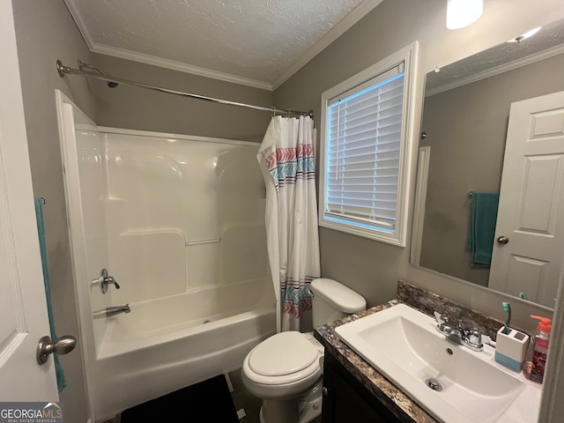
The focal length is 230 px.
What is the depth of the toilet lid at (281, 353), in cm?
128.0
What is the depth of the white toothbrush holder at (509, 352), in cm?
72.9
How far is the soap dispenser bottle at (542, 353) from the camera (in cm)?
68.5
